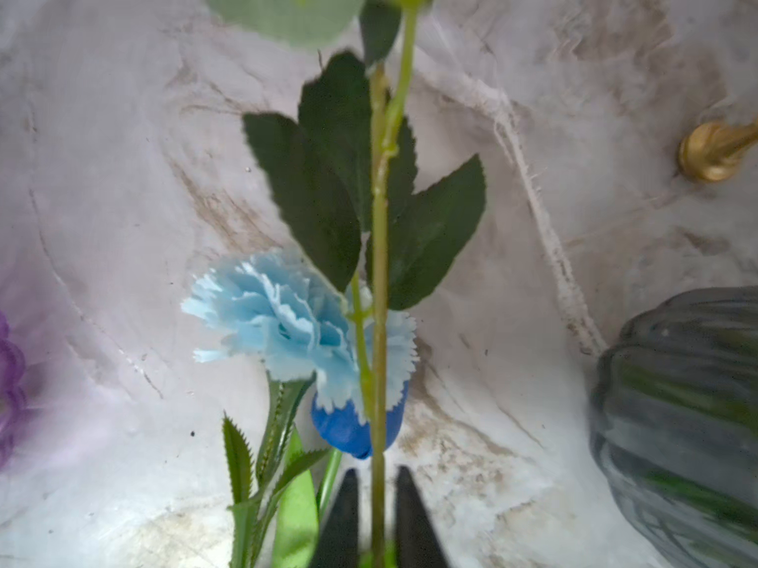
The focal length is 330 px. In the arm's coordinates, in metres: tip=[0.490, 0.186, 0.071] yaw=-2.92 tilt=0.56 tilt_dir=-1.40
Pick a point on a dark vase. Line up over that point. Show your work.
Dark vase: pixel (733, 438)
Going straight down, the gripper lands at: (380, 485)
Gap right in the picture ≈ 0.095 m
Gap up in the picture ≈ 0.016 m
Picture right, in the arm's axes = (cos(yaw), sin(yaw)) = (cos(-2.92), sin(-2.92)) = (-0.976, -0.220)
Picture up, in the arm's axes = (-sin(yaw), cos(yaw)) = (0.220, -0.976)
Move = gap right * picture right + gap up * picture up = 0.095 * (-0.976, -0.220) + 0.016 * (0.220, -0.976) = (-0.089, -0.037) m
Goal = tip + move = (0.490, 0.186) + (-0.089, -0.037) = (0.401, 0.149) m
Distance to move = sqrt((-0.089)^2 + (-0.037)^2) = 0.096 m
Lined up already (within 0.02 m)? 0.096 >= 0.02, so no
